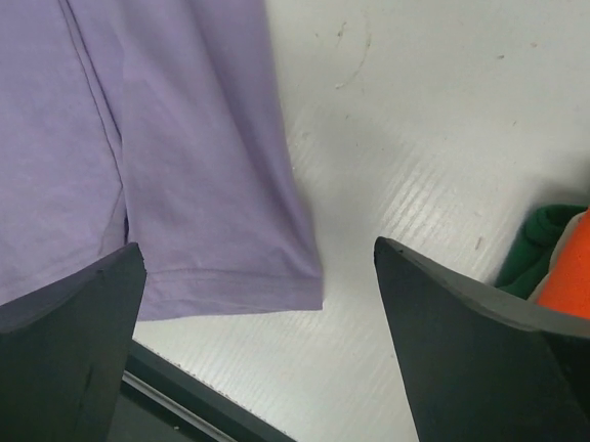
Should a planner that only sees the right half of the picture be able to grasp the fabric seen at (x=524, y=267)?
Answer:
yes
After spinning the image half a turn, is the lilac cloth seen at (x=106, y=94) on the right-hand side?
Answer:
yes
